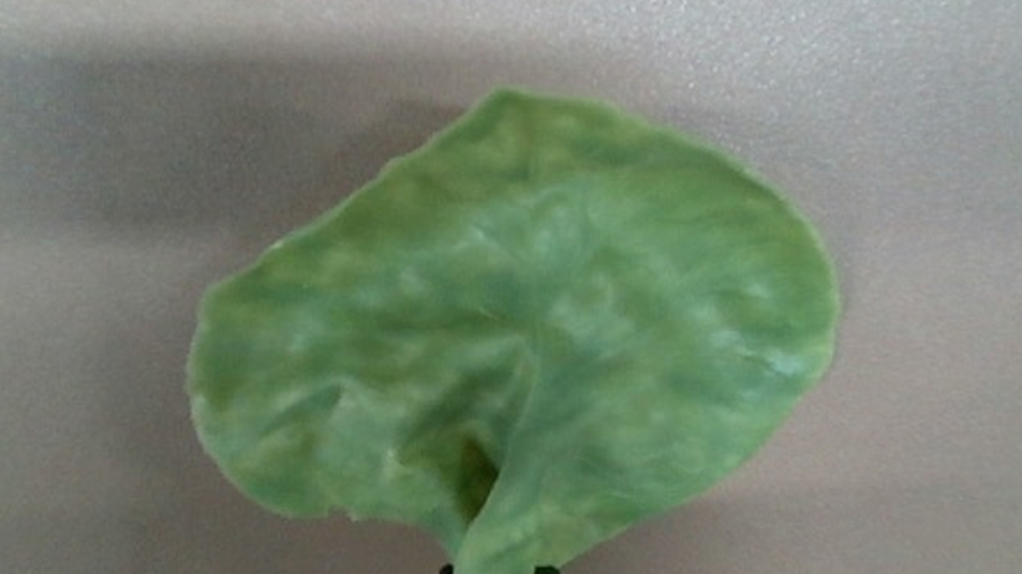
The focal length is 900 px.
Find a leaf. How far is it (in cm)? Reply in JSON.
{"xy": [549, 327], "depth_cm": 13.8}
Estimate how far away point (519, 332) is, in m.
0.138
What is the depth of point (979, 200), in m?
0.158
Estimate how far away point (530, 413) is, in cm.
13.9
